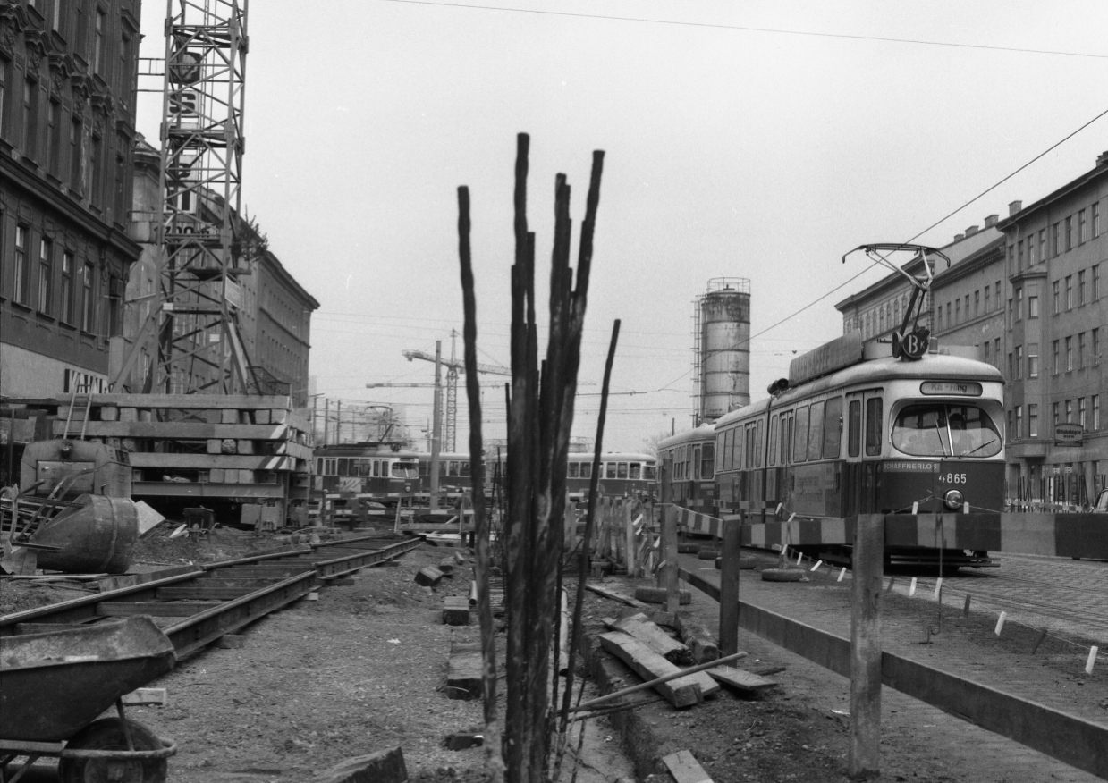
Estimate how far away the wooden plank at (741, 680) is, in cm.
733.2
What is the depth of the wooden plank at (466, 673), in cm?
831.2
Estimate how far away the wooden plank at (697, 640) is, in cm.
848.4
